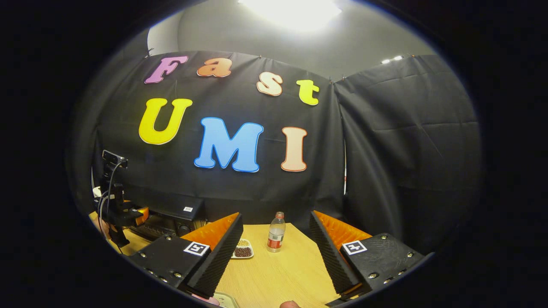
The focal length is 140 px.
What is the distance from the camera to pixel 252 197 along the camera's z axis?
699mm

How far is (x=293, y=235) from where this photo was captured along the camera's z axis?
1.914 ft

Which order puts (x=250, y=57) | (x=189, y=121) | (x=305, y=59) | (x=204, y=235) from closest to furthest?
1. (x=204, y=235)
2. (x=189, y=121)
3. (x=250, y=57)
4. (x=305, y=59)

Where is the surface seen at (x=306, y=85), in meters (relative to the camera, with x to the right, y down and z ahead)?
(0.250, -0.665, 0.970)

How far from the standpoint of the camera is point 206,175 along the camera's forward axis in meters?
0.629

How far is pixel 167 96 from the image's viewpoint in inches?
21.89

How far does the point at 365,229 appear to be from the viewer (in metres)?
0.661

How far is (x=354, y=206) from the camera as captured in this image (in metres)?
0.786

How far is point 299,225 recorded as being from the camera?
77.9cm

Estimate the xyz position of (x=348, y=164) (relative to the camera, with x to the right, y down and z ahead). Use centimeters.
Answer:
(53.0, 6.1, 90.9)

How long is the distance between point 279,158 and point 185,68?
98.5cm

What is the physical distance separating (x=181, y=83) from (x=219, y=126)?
0.459 m

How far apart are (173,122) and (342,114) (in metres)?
1.199

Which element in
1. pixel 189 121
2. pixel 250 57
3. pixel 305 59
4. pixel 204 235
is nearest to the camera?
pixel 204 235

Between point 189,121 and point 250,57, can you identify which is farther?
point 250,57

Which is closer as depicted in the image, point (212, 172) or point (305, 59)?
point (212, 172)

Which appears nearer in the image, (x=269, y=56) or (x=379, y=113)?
(x=379, y=113)

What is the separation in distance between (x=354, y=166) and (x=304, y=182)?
1.276 feet

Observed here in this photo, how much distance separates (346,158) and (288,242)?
759 mm

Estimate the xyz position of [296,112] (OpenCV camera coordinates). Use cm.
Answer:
(14.0, -34.0, 87.8)

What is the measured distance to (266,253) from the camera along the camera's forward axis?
0.414 meters

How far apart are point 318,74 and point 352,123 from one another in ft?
2.326

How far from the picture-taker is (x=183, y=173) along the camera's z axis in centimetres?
58.3
